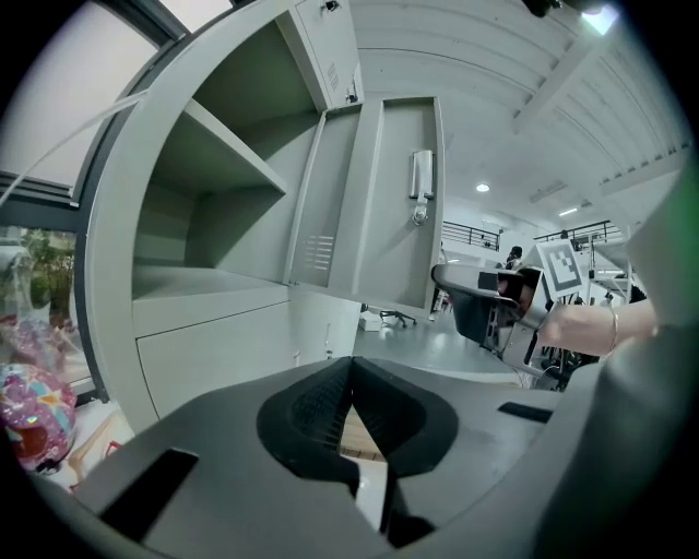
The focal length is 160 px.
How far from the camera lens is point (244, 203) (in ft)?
1.147

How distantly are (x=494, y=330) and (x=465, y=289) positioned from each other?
81 millimetres

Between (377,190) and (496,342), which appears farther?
(377,190)

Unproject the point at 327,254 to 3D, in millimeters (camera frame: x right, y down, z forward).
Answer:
(-43, -43, 303)

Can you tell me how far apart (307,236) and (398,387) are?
29.6 centimetres

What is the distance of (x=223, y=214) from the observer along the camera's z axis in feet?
1.195

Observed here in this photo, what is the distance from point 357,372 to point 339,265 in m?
0.217

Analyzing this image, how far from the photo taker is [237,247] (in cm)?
35.3

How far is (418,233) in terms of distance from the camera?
0.904 ft

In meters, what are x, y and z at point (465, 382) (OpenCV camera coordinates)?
(0.058, 0.053, 0.065)

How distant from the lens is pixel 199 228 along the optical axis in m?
0.386

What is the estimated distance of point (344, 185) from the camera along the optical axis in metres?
0.296

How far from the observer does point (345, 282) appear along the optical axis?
0.293 metres

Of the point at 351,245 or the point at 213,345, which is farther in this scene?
the point at 351,245

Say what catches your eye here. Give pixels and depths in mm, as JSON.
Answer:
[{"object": "door", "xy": [393, 197], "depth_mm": 284}]

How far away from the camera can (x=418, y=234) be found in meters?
0.276

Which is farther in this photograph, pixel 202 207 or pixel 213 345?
pixel 202 207

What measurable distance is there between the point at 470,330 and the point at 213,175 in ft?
1.743
